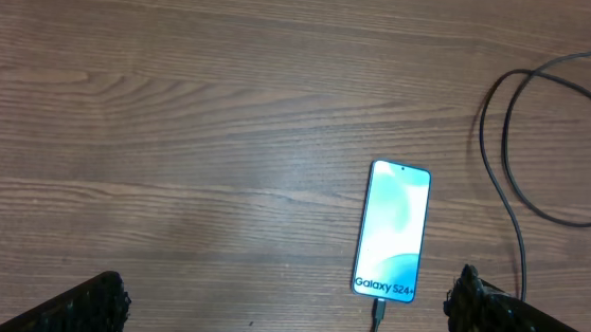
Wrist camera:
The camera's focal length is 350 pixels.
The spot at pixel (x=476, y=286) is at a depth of 9 cm.
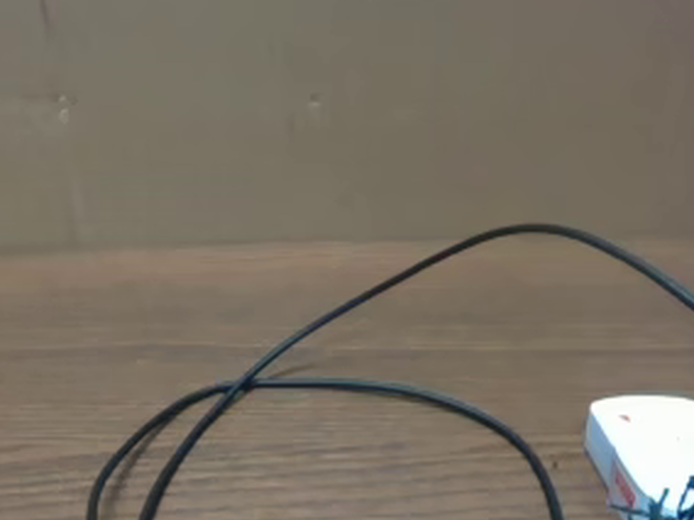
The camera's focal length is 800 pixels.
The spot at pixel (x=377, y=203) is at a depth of 63 cm.
